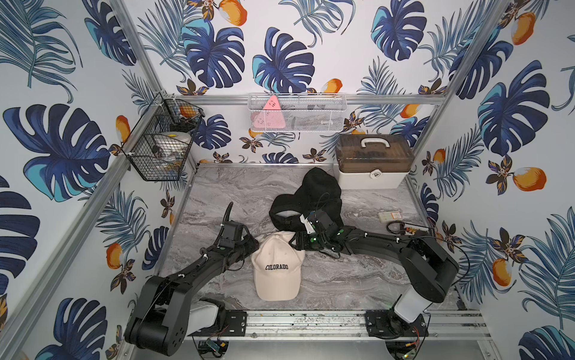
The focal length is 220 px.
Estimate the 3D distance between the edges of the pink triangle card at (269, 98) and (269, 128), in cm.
11.6
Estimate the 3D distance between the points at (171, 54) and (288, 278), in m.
0.929
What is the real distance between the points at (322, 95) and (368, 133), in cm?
32.1
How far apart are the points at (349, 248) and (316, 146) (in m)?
0.676
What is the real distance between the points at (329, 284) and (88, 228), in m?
0.767
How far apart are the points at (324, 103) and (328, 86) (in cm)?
6.7
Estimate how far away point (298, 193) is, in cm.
110.7
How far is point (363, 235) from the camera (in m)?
0.612
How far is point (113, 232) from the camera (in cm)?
69.9
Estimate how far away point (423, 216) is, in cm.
107.9
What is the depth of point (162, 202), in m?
0.979
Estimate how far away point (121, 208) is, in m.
0.737
